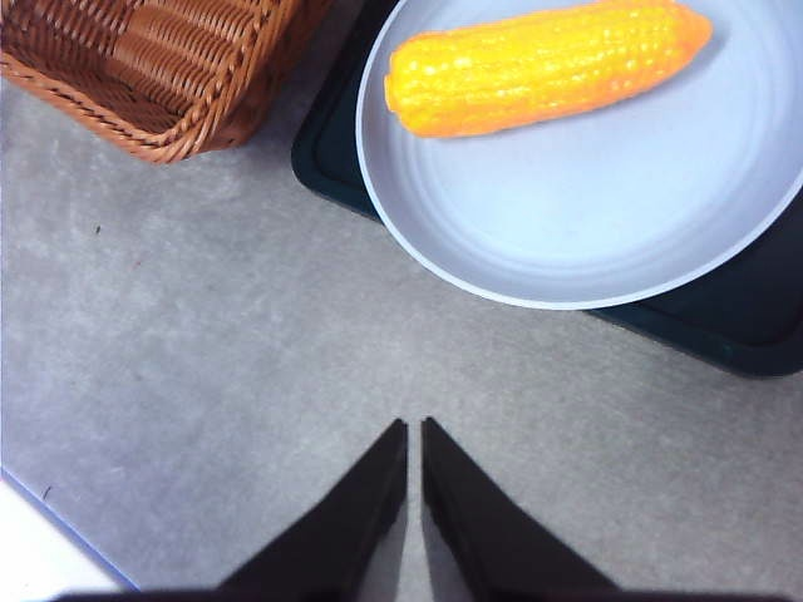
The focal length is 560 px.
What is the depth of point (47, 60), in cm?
34.2
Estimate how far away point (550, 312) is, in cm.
26.0
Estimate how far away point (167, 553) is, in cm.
29.3
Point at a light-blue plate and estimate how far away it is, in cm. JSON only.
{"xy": [590, 212], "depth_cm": 25.5}
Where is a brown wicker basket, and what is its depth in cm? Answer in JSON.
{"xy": [138, 75], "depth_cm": 36.4}
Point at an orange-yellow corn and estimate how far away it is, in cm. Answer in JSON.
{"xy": [543, 65], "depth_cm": 23.7}
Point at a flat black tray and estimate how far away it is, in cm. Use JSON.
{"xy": [739, 314], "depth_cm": 23.1}
